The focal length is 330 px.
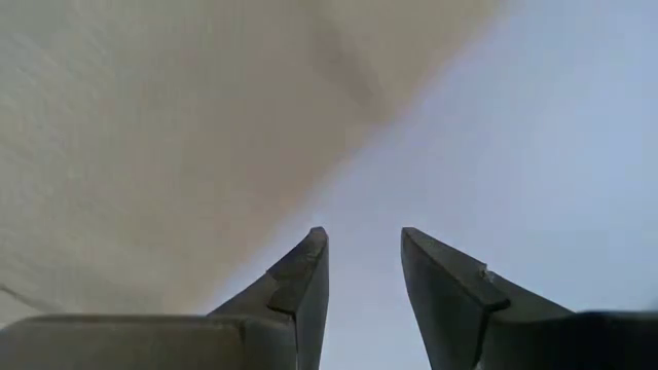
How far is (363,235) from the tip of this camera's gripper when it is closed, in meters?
0.044

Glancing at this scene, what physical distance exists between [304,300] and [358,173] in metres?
0.080

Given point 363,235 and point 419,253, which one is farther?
point 363,235

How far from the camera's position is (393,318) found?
0.592ft

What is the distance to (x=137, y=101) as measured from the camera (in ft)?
0.345

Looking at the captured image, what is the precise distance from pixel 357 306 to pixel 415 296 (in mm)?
86

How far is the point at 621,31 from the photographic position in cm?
14.7

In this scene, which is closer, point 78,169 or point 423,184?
point 78,169

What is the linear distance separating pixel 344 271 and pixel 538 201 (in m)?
0.111

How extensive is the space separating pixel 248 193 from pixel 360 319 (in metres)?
0.093

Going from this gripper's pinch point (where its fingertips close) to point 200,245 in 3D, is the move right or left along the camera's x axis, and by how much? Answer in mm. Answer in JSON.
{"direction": "left", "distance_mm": 62}

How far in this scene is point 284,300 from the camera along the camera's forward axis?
0.061 meters

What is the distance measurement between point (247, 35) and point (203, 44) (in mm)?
14

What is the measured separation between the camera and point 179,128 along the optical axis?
4.40 inches

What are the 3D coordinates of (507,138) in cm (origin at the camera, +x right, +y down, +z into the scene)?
(8.1, -2.3, 15.4)

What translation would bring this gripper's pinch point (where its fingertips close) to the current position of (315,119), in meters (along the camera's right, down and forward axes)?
(-0.016, -0.045, 0.014)

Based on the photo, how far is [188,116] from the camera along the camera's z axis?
0.111m

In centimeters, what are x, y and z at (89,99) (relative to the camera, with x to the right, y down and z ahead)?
(-7.4, -2.7, 10.1)

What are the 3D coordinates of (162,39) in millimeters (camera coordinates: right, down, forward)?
(-52, -45, 101)

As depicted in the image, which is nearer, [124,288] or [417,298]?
[417,298]

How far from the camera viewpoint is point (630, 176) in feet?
0.621

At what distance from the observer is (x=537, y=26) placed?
134mm

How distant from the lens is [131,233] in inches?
4.77

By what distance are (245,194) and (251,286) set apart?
66mm

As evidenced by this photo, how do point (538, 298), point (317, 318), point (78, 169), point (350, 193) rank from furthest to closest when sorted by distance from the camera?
point (350, 193), point (78, 169), point (317, 318), point (538, 298)

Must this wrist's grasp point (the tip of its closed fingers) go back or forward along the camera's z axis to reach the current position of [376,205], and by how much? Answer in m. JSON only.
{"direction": "forward", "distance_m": 0.039}

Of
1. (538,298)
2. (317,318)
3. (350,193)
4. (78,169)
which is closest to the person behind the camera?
(538,298)
